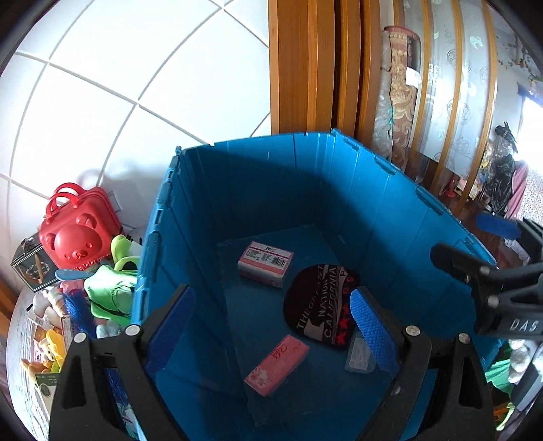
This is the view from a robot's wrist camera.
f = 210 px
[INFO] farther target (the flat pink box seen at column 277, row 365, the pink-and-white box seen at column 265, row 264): the pink-and-white box
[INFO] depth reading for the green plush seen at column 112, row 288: 34.7 cm
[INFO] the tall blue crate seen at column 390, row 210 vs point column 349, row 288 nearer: the tall blue crate seen at column 390, row 210
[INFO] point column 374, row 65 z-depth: 57.6 cm
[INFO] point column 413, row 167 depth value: 108.4 cm
